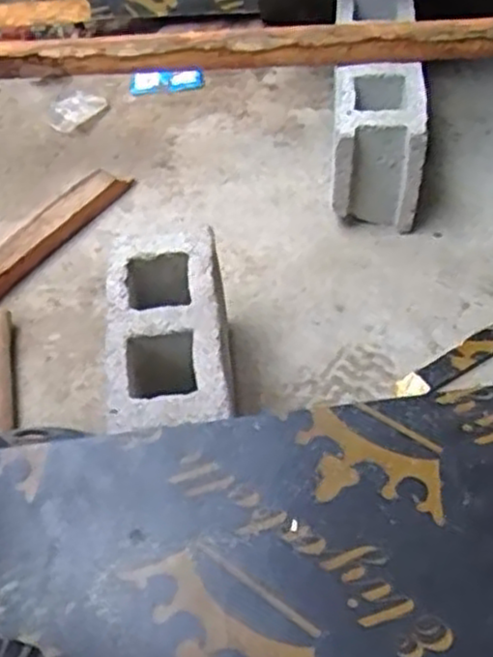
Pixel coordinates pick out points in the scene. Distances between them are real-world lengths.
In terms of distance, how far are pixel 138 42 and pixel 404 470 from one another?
2.427 ft

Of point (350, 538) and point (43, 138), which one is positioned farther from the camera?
point (43, 138)

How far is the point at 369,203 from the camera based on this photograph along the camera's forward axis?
42.71 inches

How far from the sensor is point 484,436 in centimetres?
62.5

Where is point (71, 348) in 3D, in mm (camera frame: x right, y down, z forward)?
(-238, 27, 1015)

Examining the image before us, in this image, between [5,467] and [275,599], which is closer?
[275,599]

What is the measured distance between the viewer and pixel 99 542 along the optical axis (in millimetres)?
595

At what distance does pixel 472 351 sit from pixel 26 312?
2.016 ft

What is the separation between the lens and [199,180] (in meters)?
1.222

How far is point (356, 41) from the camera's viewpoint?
1.035 metres

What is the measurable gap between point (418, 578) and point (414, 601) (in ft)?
0.055

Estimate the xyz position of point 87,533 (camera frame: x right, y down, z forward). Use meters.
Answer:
(-0.125, 0.160, 0.601)

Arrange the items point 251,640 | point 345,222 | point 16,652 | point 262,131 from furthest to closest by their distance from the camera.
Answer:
point 262,131 → point 345,222 → point 251,640 → point 16,652

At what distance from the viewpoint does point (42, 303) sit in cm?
108.2

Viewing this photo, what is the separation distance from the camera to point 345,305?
40.84 inches

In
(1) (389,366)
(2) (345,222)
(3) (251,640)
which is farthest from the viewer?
(2) (345,222)

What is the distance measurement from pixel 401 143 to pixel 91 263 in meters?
0.488

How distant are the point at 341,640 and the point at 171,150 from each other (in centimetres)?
92.9

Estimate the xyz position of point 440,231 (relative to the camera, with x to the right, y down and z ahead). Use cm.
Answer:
(28.4, -14.2, 108.3)

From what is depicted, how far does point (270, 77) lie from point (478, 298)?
628 millimetres

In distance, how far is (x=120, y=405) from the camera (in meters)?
0.724

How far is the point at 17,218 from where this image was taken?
1.193 m

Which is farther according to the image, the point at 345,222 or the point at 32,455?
the point at 345,222
